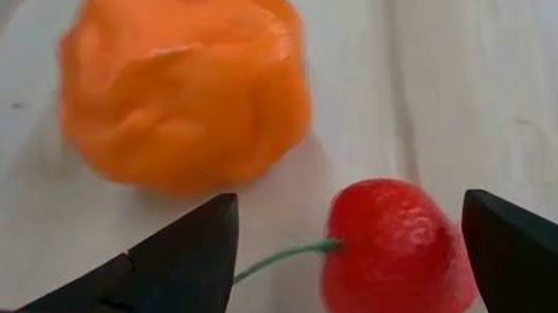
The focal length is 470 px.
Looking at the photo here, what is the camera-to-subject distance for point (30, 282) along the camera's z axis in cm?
15.3

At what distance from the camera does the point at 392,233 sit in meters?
0.11

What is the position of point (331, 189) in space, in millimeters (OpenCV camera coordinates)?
(17, 11, 153)

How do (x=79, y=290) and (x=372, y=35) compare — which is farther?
(x=372, y=35)

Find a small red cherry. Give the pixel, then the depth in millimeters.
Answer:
[394,259], 108 millimeters

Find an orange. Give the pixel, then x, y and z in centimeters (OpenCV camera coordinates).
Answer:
(183, 77), at (-2.3, -1.9, 11.6)

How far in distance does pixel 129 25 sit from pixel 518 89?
5.22 inches

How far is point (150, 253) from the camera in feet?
0.25

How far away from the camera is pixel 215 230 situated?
0.09m

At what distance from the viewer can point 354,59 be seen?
18.5 cm

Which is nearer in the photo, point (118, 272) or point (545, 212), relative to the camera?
point (118, 272)

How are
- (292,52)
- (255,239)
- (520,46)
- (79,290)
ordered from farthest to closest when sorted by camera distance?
1. (520,46)
2. (255,239)
3. (292,52)
4. (79,290)

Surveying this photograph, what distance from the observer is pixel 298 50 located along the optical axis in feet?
0.41

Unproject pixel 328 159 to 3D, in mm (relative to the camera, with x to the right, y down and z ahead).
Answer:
(17, 1, 160)

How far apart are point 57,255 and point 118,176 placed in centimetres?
4.7

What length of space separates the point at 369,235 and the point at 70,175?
0.12 metres

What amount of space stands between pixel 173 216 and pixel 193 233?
0.248 feet

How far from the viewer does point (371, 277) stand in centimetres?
10.9

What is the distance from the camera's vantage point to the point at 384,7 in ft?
0.66
